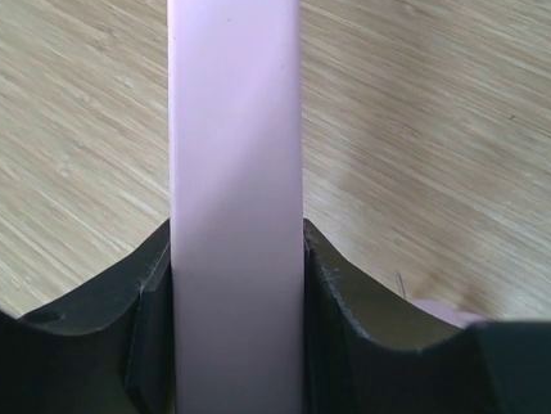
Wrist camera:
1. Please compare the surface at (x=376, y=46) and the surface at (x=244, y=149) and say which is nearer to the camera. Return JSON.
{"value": "surface at (x=244, y=149)"}
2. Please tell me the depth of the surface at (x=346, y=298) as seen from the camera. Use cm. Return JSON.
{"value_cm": 8.7}
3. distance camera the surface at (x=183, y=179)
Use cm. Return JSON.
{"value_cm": 9.9}
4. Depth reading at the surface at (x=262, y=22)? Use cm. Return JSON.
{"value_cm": 9.7}
